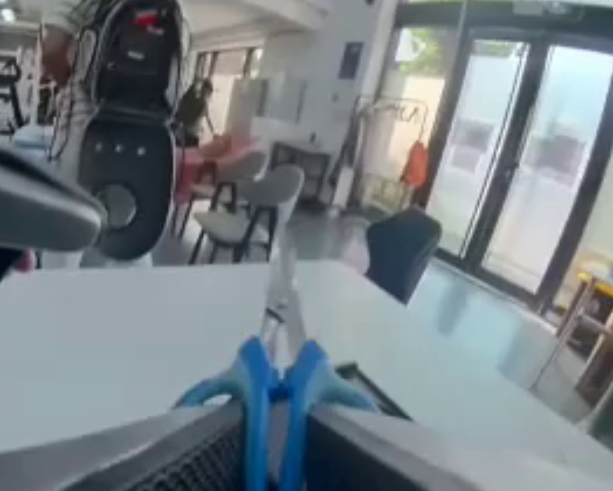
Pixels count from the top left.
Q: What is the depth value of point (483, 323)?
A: 263.2 cm
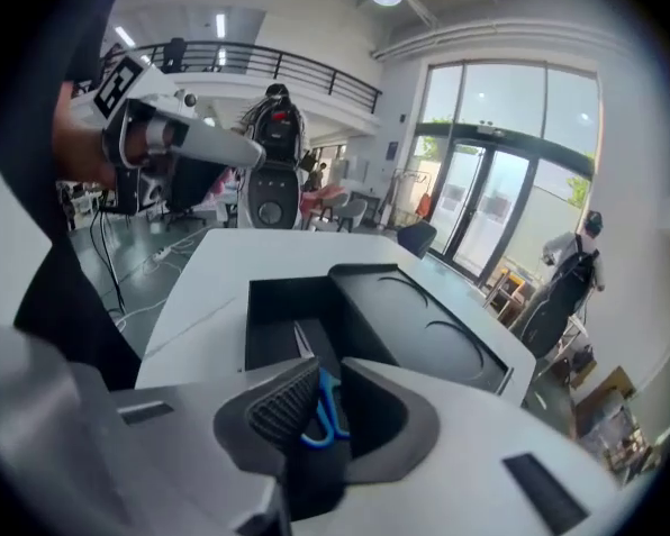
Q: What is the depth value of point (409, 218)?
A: 365.3 cm
